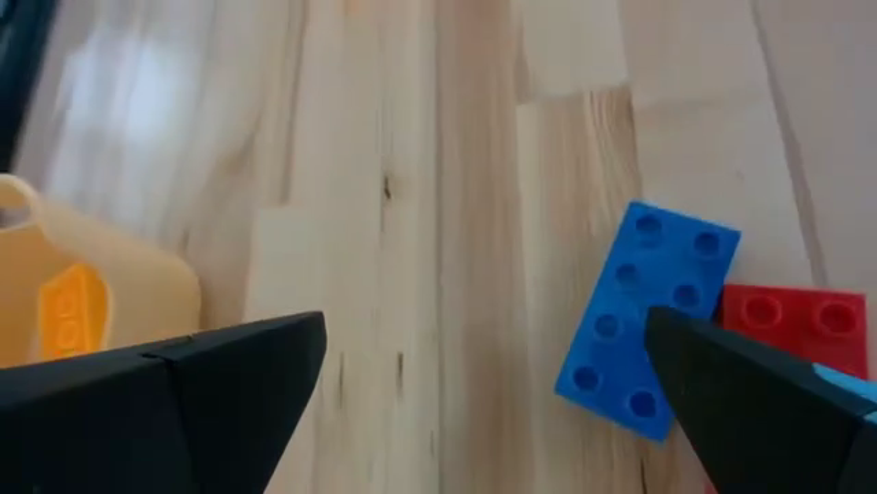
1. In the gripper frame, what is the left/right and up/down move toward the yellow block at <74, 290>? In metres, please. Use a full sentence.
To center the yellow block at <74, 290> on the tool axis, the gripper moves 0.187 m to the left and 0.034 m down.
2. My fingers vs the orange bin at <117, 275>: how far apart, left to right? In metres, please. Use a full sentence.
The side offset from the fingertips to the orange bin at <117, 275> works out to 0.132 m to the left.
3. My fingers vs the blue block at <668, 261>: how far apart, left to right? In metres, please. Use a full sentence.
The side offset from the fingertips to the blue block at <668, 261> works out to 0.055 m to the right.
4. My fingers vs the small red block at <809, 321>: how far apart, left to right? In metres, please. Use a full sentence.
The side offset from the fingertips to the small red block at <809, 321> works out to 0.089 m to the right.
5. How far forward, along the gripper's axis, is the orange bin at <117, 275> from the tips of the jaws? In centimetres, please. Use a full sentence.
The fingertips would come level with the orange bin at <117, 275> after a forward move of 5.4 cm.
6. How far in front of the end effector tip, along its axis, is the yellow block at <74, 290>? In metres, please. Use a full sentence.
Ignoring sideways offset, the yellow block at <74, 290> is ahead of the fingertips along the tool axis by 0.093 m.
